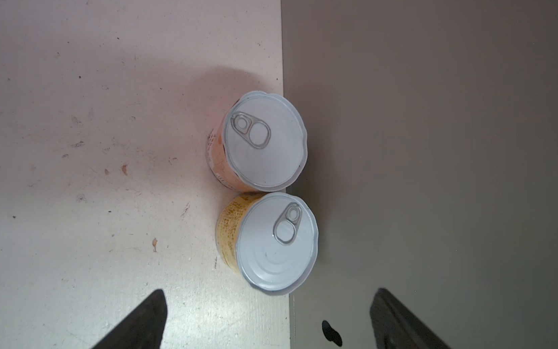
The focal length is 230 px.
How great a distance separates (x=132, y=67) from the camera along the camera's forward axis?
188 millimetres

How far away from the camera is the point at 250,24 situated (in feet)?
0.81

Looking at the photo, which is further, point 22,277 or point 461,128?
point 22,277

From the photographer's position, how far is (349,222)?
0.17 m

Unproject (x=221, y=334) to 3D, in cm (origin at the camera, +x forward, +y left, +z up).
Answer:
(21.0, 5.5, -14.0)

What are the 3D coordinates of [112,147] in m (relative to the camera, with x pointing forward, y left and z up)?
(0.177, 0.136, 0.021)

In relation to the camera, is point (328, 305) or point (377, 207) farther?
point (328, 305)

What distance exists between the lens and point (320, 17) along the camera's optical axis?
0.671ft

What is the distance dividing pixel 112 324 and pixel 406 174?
0.23m

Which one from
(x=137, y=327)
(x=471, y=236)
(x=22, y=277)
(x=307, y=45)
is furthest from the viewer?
(x=307, y=45)

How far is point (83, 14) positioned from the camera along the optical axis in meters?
0.17

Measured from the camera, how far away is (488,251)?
0.11 metres

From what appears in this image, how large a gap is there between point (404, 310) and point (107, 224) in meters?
0.20

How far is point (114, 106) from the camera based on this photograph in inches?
7.09

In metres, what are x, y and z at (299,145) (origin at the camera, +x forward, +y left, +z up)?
(0.192, -0.017, 0.023)

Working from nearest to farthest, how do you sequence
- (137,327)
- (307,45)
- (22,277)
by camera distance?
(137,327) < (22,277) < (307,45)

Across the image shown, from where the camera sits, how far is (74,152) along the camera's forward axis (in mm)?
165

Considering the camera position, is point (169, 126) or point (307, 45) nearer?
point (169, 126)

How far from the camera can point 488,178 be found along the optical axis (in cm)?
10.6

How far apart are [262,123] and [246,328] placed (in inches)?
7.34

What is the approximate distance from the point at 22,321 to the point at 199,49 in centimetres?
24.2

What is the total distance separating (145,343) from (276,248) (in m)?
0.11

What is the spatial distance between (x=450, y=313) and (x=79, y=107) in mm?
272
